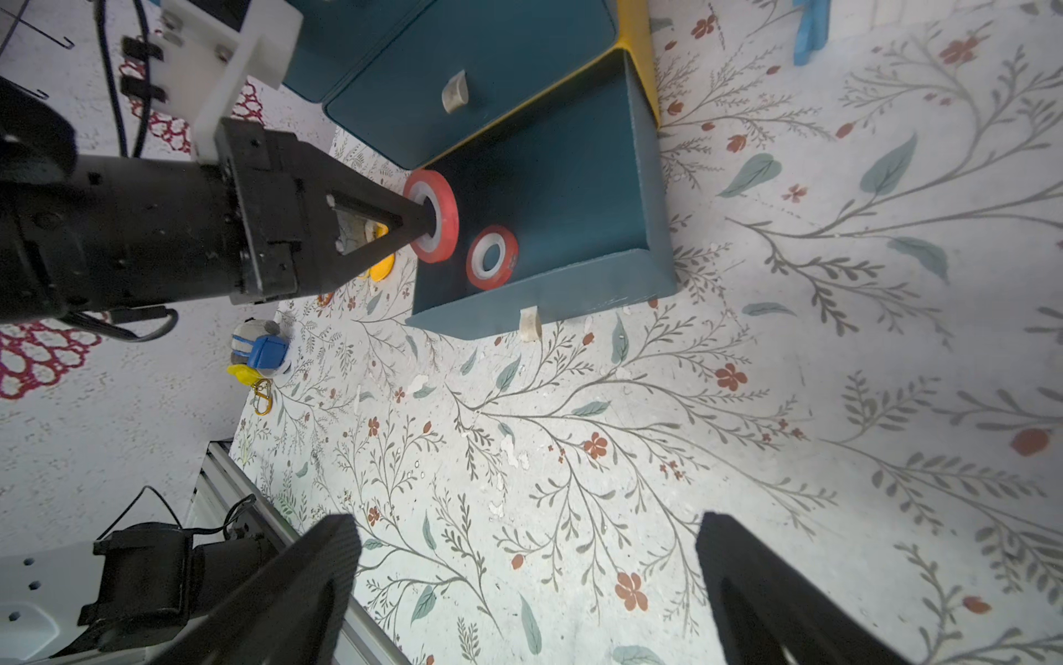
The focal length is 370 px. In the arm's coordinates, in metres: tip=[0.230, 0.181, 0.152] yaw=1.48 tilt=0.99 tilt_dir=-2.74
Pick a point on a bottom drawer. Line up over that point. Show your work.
Bottom drawer: at (558, 176)
Spot straight below the gripper: (681, 507)
Offset right in the image ≈ -0.063 m
Offset up in the image ≈ 0.234 m
Image right, in the arm's axes = (cos(yaw), sin(yaw)) = (cos(1.48), sin(1.48)) = (0.091, 0.996)
Image up, in the arm's axes = (-sin(yaw), cos(yaw)) = (-0.996, 0.091)
Move = offset right * image right + offset up * image up = -0.063 * (0.091, 0.996) + 0.234 * (-0.996, 0.091) = (-0.239, -0.041) m
New position = tip + move = (0.230, 0.181) + (-0.239, -0.041) = (-0.009, 0.140) m
Distance to move = sqrt((-0.239)^2 + (-0.041)^2) = 0.242 m
Lined up before the move (within 0.02 m)? 0.242 >= 0.02, so no
